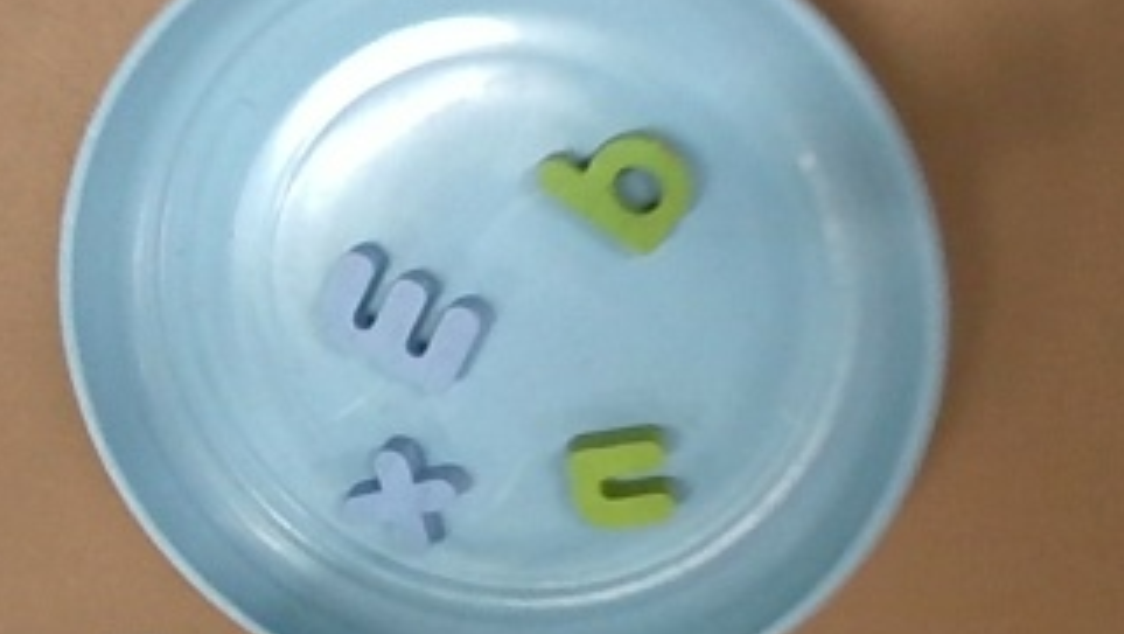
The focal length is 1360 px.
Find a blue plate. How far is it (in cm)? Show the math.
Location: (502, 264)
Edge pixels: (64, 294), (943, 294)
Apparent size = 943 − 64 = 879 px
Real size ≈ 19.8 cm
Distance = focal length × real size ÷ apparent size = 1360 × 19.8 ÷ 879 = 30.6 cm
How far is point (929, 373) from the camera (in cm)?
30.0
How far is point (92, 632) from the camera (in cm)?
36.2
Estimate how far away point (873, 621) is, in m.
0.348
